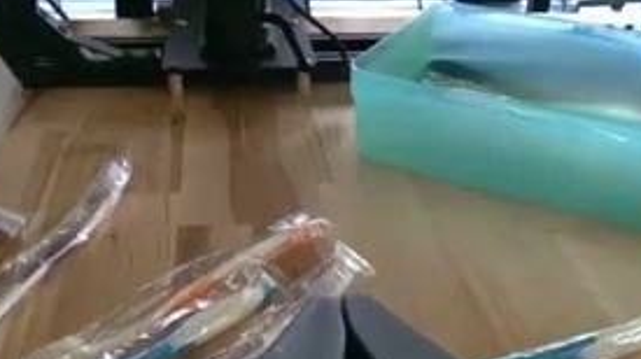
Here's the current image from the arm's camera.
**depth of the point at (136, 66)
(Unit: centimeters) Format: JSON**
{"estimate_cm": 62.7}

**What's the distance to the point at (199, 54) from the camera position? (Unit: centimeters) Format: JSON**
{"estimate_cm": 63.8}

**How long would a straight line from the point at (201, 255) to the point at (199, 54) be? (Unit: centimeters) Format: JSON**
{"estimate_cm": 26.4}

**Is the point at (182, 45) more than 100 centimetres from where the picture was taken? Format: JSON**
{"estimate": false}

**How far is the point at (252, 350) from me, looking through this camera? (Unit: centimeters) Format: JSON**
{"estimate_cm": 35.1}

**Need depth of the point at (343, 171) from the camera. (Unit: centimeters) Format: JSON**
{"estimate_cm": 51.6}

